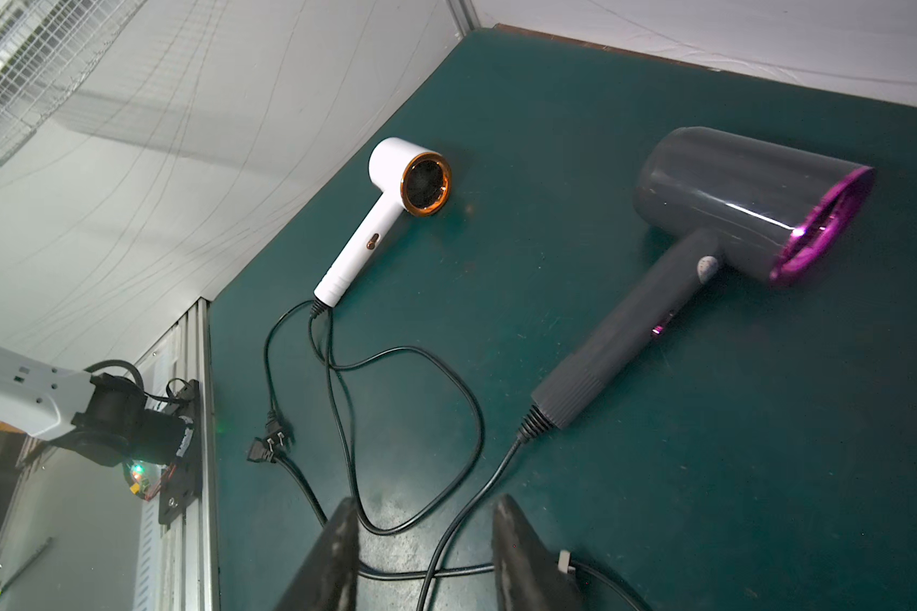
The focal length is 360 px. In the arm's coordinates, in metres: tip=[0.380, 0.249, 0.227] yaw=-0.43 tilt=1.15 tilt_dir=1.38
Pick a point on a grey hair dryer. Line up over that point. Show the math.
Grey hair dryer: pixel (729, 192)
Spot straight below the gripper: (570, 567)
Gap right in the picture ≈ 0.159 m
Gap up in the picture ≈ 0.194 m
Picture right, in the arm's axes = (cos(yaw), sin(yaw)) = (cos(-0.43), sin(-0.43)) = (0.909, -0.417)
Picture up, in the arm's axes = (-sin(yaw), cos(yaw)) = (0.417, 0.909)
Move = gap right × picture right + gap up × picture up = 0.159 × (0.909, -0.417) + 0.194 × (0.417, 0.909) = (0.225, 0.110) m
Target = tip + move = (0.380, 0.249) + (0.225, 0.110) = (0.605, 0.359) m
Length of the move = √(0.225² + 0.110²) = 0.250 m
Lined up to begin with (within 0.02 m)? 0.250 ≥ 0.02, so no
